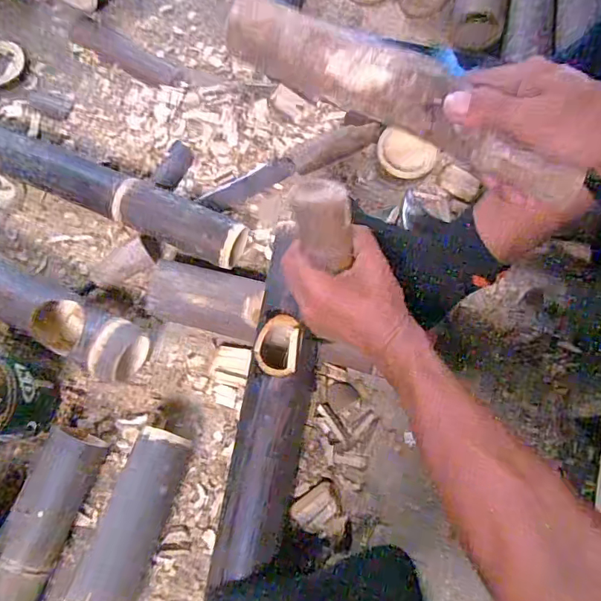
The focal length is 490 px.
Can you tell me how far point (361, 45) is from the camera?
1.187 ft

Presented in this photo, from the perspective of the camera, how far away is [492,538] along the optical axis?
32.9cm

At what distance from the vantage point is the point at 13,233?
2.215ft

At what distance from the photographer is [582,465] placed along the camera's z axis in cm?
33.8

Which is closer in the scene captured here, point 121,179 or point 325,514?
point 325,514

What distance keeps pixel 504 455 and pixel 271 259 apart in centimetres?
39.5

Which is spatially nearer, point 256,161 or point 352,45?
point 352,45

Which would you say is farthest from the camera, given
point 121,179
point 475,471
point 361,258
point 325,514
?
point 121,179

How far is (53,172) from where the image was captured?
624mm

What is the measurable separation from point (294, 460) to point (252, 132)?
461mm

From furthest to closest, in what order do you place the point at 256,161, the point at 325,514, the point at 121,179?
1. the point at 256,161
2. the point at 121,179
3. the point at 325,514

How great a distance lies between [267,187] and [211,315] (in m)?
0.21

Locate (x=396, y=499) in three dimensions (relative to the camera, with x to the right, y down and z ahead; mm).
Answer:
(116, 241, 585)

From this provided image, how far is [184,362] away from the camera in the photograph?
0.63 m

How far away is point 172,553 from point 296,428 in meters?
0.21

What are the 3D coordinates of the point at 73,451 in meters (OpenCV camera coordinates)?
(-0.272, 0.181, 0.573)

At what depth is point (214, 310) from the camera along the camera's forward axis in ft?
1.95

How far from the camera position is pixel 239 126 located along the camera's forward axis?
2.351ft

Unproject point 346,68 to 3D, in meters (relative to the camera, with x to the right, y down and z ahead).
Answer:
(0.033, -0.169, 0.362)

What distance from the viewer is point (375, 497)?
586 millimetres

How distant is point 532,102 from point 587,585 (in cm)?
30.9

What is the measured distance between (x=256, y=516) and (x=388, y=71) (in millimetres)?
481
